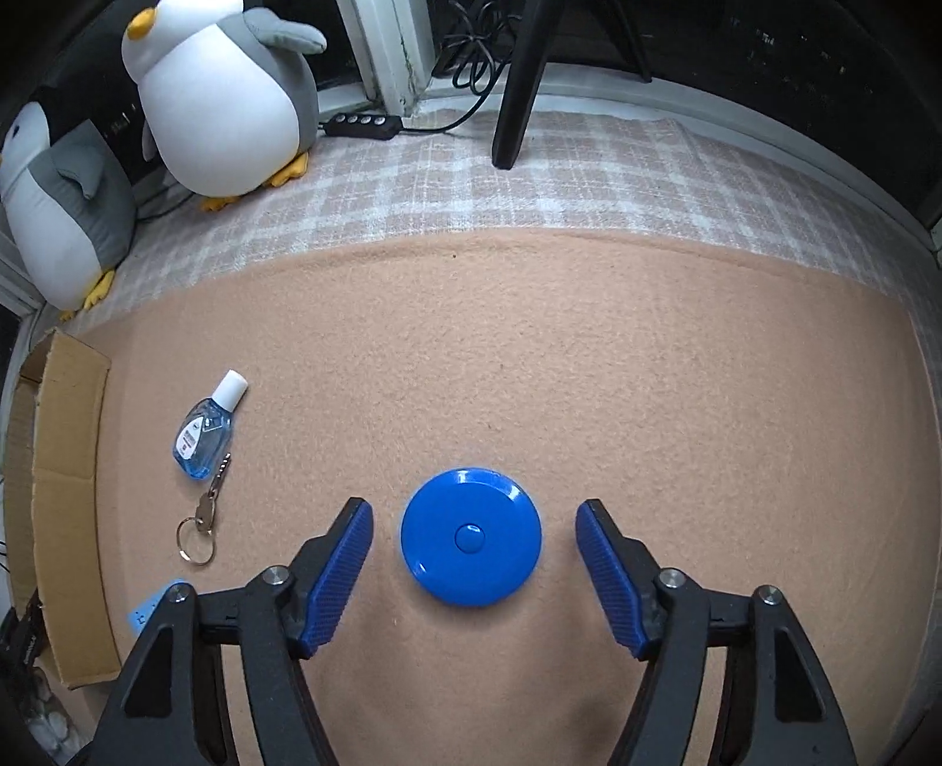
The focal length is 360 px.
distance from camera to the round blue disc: 12 cm
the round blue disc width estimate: 5 cm
